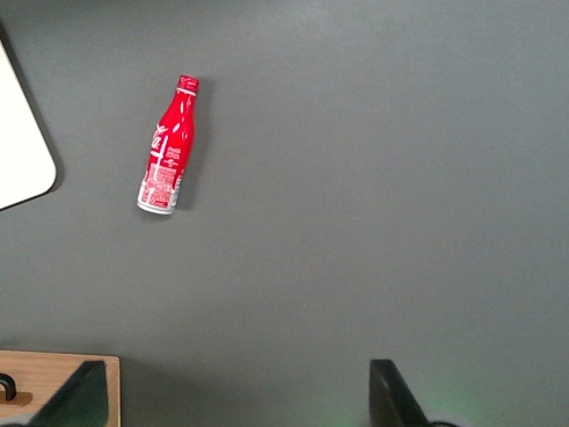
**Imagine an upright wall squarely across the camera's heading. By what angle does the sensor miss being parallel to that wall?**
81°

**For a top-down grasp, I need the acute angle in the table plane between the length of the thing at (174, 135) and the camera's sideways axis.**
73°

